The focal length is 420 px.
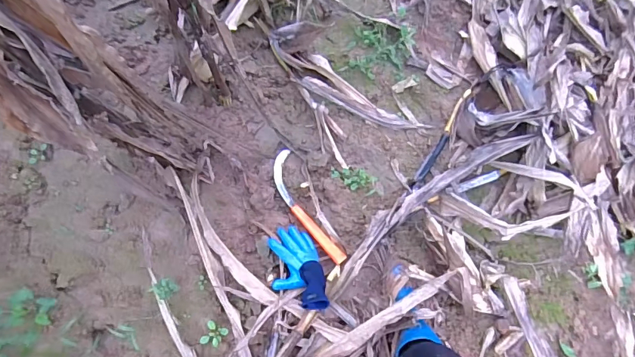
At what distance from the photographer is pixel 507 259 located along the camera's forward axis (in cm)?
117.3

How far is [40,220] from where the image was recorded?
48.63 inches

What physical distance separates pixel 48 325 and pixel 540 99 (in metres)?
1.46

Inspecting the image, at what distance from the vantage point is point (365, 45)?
1.33m

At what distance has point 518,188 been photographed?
1.16 meters

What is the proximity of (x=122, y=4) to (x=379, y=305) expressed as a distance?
1292 mm

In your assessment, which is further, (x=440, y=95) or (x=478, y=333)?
(x=440, y=95)

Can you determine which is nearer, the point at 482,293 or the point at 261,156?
the point at 482,293

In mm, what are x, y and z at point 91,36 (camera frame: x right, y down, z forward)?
(-368, -230, 686)

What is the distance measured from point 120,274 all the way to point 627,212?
1.40 meters

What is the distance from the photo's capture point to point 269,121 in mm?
1239

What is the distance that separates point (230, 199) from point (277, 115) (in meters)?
0.29

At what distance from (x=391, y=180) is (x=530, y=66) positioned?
20.31 inches

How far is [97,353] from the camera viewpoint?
45.94 inches

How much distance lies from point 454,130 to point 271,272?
665mm

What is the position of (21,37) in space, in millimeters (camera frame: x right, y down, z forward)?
(-347, -165, 496)

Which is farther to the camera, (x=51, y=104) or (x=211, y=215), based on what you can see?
(x=211, y=215)

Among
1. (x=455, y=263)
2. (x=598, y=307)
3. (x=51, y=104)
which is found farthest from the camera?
(x=598, y=307)

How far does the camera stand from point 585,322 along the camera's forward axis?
3.684ft

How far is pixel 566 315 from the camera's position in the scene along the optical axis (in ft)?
3.70

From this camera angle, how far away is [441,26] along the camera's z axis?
4.387 ft

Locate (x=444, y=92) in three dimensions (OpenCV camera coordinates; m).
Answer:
(0.390, -0.264, 1.299)

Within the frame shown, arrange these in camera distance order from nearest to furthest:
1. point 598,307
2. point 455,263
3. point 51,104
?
point 51,104
point 455,263
point 598,307
